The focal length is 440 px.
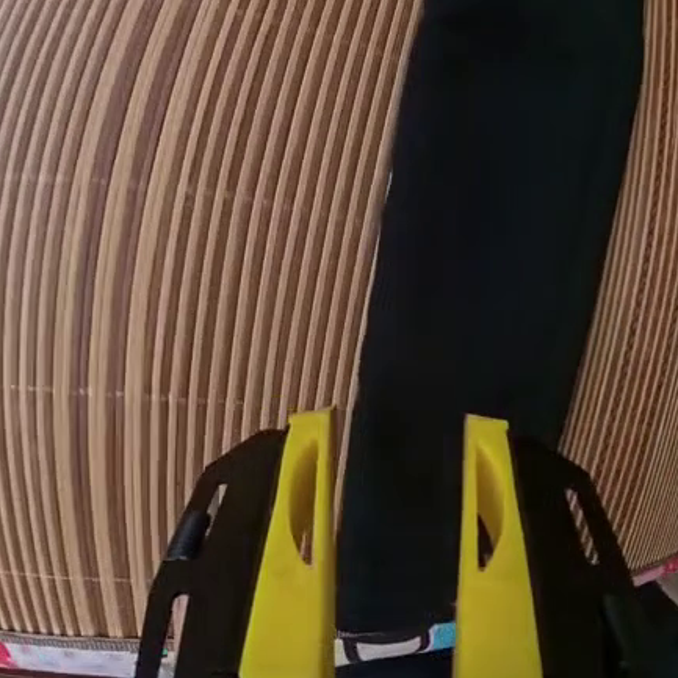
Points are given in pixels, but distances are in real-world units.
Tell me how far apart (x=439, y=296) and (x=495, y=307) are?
0.125 feet

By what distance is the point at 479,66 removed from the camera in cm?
21.4

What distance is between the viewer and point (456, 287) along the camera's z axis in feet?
0.775

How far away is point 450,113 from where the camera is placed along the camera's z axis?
8.51 inches

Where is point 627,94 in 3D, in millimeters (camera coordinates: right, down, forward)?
(190, -183, 245)

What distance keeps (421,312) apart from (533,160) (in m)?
0.114

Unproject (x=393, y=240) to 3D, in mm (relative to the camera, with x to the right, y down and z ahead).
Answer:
(27, -51, 225)

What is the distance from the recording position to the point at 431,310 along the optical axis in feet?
0.769

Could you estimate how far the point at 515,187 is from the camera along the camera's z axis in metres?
0.235

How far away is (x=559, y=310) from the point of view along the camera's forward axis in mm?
260

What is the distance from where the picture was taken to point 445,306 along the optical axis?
236 mm

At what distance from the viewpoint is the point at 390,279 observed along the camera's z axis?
0.749 feet

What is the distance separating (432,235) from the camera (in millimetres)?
227

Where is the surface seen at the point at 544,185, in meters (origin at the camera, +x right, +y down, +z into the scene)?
(0.118, -0.096, 0.239)

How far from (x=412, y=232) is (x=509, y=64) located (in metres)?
0.118
